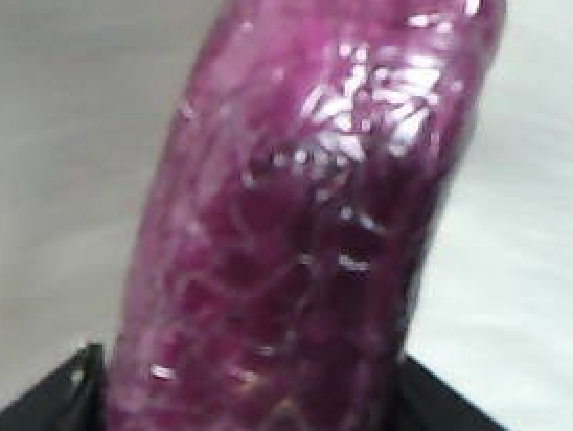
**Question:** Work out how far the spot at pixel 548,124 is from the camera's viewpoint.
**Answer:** 6.6 inches

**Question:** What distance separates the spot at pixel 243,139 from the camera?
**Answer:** 3.7 inches

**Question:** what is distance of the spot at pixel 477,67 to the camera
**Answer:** 3.8 inches

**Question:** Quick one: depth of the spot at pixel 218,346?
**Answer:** 3.8 inches

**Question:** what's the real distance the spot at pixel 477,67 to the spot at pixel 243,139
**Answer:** 1.0 inches

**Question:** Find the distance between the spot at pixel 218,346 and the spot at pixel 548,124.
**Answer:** 3.7 inches

